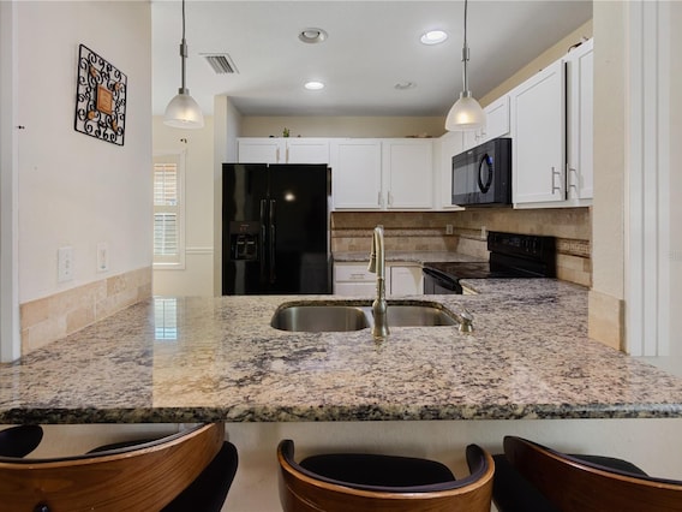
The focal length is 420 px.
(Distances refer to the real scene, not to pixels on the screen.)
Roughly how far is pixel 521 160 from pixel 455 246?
7.56 feet

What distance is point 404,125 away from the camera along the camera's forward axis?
4.77 m

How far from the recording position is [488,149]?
288cm

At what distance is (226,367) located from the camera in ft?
3.28

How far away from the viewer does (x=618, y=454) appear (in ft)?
3.67

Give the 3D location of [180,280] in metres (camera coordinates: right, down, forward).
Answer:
(-2.02, 0.31, 5.17)

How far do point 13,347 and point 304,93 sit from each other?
3.37 metres

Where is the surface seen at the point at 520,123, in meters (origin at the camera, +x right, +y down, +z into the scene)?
(1.08, -0.80, 2.55)

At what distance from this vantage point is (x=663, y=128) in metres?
1.10

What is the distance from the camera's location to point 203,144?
16.8ft

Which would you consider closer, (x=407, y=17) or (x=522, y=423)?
(x=522, y=423)

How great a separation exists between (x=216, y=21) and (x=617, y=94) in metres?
2.29

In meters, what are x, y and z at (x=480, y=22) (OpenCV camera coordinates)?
(0.84, -1.41, 2.55)

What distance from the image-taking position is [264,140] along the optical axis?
166 inches

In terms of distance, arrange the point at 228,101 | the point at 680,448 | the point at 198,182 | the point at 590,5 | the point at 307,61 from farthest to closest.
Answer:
the point at 198,182 → the point at 228,101 → the point at 307,61 → the point at 590,5 → the point at 680,448

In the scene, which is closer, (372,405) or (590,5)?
(372,405)

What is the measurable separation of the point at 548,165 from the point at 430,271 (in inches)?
54.1

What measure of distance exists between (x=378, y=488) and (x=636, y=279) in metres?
0.90

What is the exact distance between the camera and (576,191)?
2.08 metres

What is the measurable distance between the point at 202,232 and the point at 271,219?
6.20ft

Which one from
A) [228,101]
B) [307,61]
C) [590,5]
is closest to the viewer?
[590,5]

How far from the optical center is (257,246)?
369cm

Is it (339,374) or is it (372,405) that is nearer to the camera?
(372,405)
